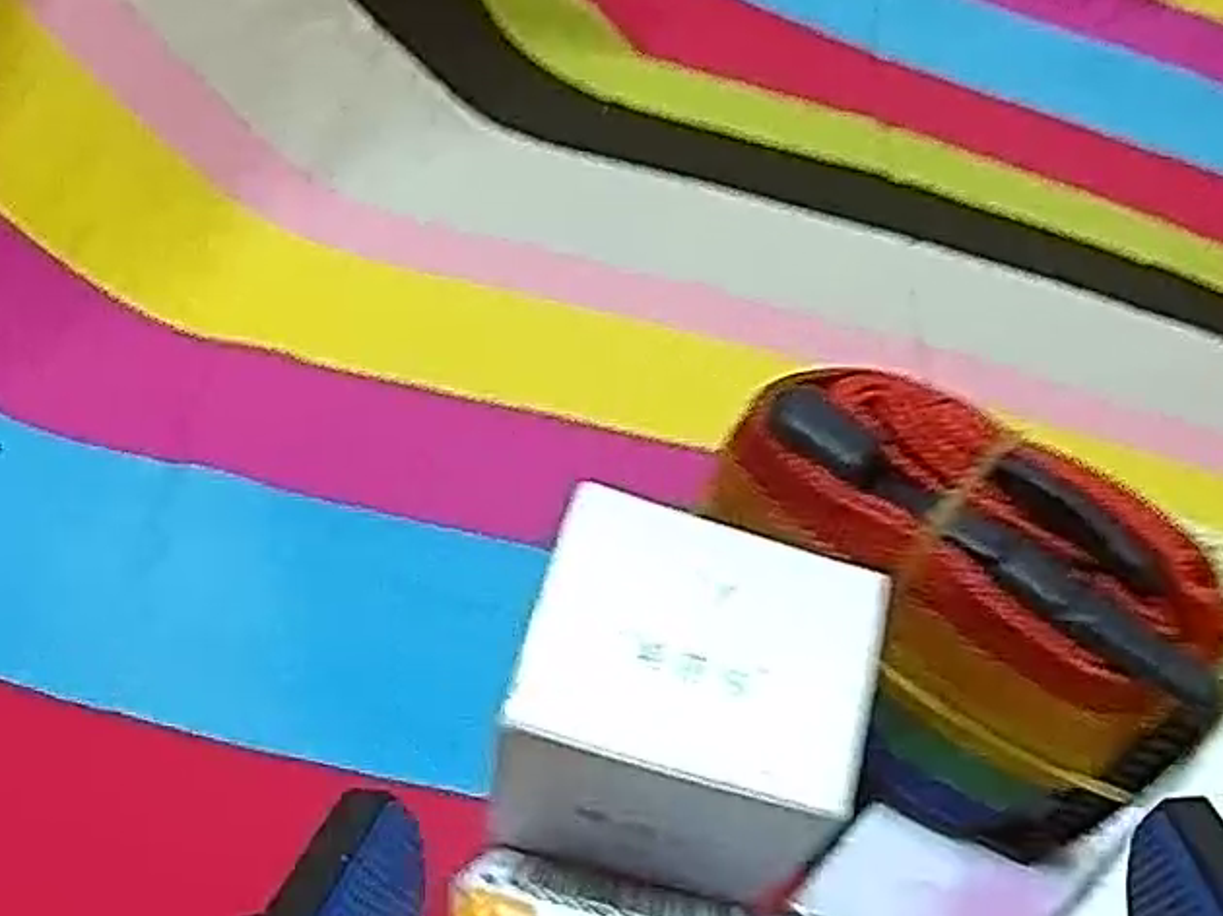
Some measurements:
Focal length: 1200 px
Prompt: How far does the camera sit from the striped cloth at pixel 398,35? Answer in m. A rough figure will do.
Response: Approximately 0.34 m.

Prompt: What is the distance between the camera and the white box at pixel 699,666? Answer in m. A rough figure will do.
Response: Looks like 0.14 m.

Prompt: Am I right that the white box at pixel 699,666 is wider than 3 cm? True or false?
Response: True.

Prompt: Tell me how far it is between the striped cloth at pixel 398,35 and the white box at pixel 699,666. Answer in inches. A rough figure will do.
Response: Somewhere around 11 in.

